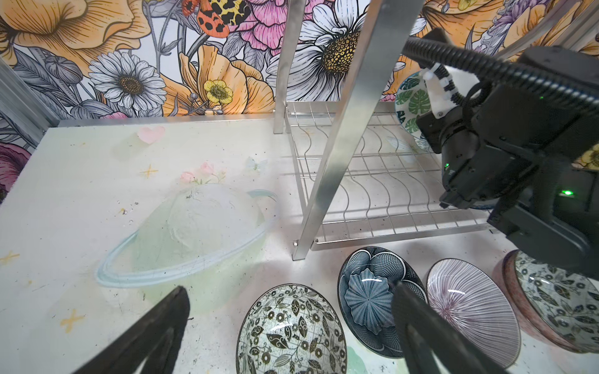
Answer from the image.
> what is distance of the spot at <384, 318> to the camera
28.7 centimeters.
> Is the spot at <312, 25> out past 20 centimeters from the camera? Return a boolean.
True
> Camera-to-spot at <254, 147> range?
44.8 centimeters.
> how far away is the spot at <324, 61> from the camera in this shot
46.1 centimeters.
